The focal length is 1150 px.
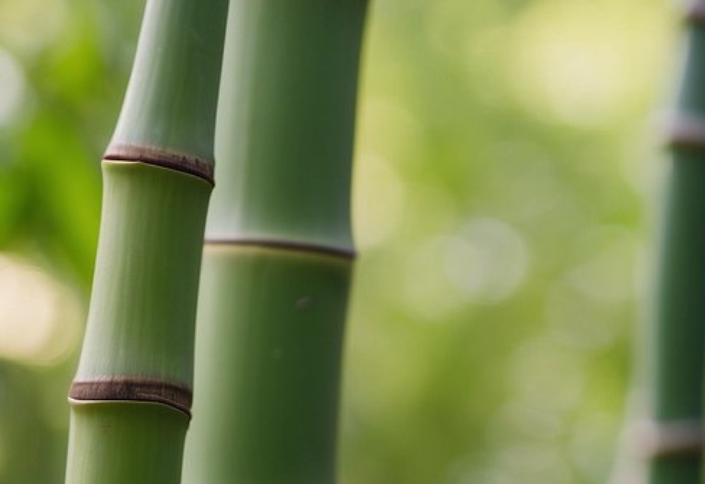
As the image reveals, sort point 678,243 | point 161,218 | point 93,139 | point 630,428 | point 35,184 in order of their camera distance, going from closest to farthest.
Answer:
point 161,218 → point 678,243 → point 630,428 → point 35,184 → point 93,139

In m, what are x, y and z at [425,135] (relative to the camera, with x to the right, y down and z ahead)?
(0.18, -0.26, 2.85)

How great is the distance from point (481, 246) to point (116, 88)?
173 centimetres

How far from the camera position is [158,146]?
0.43 metres

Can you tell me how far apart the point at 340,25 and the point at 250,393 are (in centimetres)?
16

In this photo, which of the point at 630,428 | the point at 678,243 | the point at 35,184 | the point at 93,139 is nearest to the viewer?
the point at 678,243

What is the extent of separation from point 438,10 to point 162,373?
2.51 meters

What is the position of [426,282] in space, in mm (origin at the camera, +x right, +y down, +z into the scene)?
(193, 104, 2957)

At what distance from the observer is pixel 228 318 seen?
1.58 ft

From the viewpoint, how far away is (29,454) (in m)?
2.36

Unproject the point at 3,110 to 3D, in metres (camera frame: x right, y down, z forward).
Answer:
(-0.37, -0.14, 1.33)

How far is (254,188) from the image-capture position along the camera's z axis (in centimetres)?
49

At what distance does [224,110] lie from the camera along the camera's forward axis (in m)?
0.50

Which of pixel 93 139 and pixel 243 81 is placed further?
pixel 93 139

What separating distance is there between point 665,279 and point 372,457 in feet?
7.54

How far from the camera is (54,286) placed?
7.71ft

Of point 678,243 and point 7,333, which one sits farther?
point 7,333

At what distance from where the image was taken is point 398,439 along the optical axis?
2.95 meters

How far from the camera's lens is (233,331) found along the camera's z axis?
481 mm

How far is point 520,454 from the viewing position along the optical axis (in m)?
2.82

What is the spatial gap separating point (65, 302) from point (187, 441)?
74.6 inches

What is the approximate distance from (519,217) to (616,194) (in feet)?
0.83

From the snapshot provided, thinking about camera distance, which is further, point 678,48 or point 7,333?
point 7,333
